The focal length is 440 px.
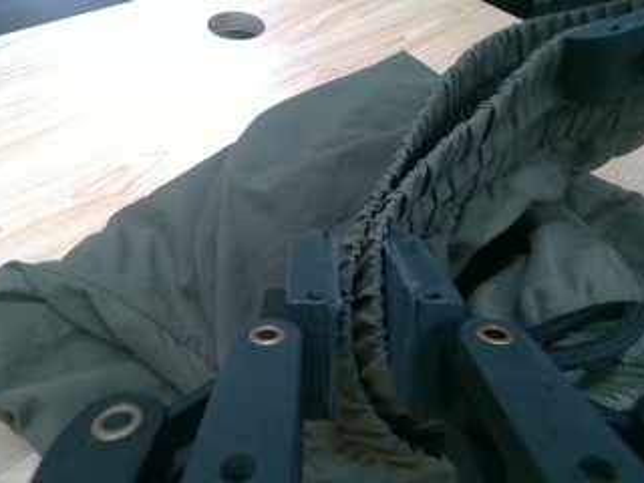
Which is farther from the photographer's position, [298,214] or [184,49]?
[184,49]

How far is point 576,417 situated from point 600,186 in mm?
246

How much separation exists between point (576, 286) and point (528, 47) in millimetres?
88

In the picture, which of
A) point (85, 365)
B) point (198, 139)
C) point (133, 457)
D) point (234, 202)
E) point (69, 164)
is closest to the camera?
point (133, 457)

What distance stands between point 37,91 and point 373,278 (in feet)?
0.993

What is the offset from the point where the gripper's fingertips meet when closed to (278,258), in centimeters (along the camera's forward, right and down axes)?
(7.2, -2.5, 0.0)

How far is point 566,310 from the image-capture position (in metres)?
0.153

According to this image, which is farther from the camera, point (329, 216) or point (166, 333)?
point (329, 216)

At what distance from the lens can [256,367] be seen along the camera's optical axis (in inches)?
2.50

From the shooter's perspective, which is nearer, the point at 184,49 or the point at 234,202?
the point at 234,202

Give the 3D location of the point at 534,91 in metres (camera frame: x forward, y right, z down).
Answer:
(0.142, 0.068, -0.048)

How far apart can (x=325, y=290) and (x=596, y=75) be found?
0.107 meters

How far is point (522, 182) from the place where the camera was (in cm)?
16.7

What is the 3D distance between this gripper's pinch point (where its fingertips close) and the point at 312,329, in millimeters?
38

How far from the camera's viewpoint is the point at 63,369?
0.161 metres

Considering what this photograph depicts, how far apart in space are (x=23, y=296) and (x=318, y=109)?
0.587ft

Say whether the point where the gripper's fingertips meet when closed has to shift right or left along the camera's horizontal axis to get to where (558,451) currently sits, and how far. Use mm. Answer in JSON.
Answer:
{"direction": "right", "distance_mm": 20}

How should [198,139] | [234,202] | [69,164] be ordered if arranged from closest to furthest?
1. [234,202]
2. [69,164]
3. [198,139]

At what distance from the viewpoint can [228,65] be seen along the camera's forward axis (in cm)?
33.6

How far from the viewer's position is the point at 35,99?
28.5 cm

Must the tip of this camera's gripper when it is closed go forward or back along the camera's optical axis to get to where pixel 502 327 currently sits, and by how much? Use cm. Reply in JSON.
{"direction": "back", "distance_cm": 4.2}

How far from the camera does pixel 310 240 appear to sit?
0.346 feet

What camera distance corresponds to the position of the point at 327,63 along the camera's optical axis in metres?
0.354

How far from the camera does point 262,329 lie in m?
0.073

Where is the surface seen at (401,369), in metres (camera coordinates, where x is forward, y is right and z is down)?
(0.083, 0.015, 0.024)

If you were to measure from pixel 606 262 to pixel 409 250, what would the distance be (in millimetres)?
118

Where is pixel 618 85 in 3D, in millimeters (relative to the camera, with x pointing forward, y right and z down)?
(127, 85, -45)
